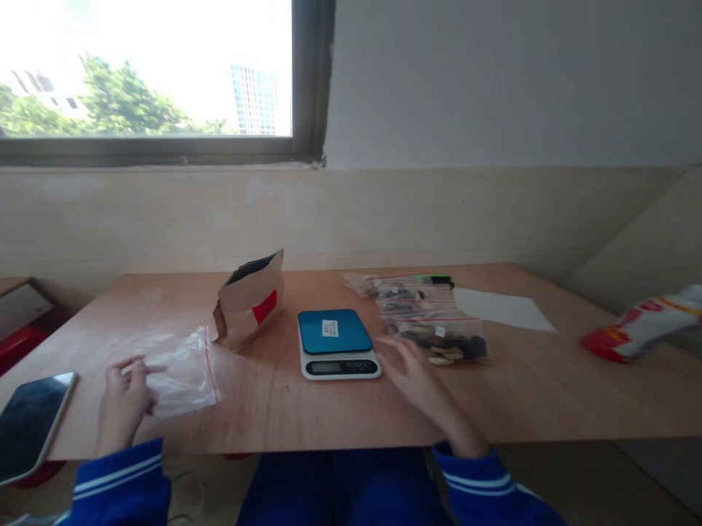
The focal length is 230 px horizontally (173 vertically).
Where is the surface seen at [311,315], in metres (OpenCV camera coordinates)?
(-0.085, 0.151, 0.495)

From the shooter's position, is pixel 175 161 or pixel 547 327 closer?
pixel 175 161

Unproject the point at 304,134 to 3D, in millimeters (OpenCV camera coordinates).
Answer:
(-99, -361, 487)

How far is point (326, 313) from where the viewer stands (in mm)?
508

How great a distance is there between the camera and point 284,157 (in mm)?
506

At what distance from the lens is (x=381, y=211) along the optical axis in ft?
2.081

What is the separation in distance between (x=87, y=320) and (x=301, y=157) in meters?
0.684

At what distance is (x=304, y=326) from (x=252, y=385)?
0.159 m

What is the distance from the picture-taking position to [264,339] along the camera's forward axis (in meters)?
0.445

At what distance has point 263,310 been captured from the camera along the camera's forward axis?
0.393 metres

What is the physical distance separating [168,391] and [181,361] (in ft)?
0.165

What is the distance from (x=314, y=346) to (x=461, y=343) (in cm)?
26.4

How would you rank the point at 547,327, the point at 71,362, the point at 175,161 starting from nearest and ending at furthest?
the point at 71,362
the point at 175,161
the point at 547,327

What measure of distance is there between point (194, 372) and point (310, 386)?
0.185m

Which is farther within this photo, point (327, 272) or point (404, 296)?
point (327, 272)

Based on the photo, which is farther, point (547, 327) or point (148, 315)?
point (547, 327)

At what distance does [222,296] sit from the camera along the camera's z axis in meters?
0.295

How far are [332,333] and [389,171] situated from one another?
1.654 feet

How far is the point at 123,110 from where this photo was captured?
2894 mm

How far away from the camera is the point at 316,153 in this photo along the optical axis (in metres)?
0.517

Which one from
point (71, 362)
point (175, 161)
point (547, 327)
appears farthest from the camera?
point (547, 327)

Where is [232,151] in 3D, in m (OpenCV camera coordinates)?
(-0.268, -0.341, 0.490)

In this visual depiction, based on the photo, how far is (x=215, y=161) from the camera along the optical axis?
494mm
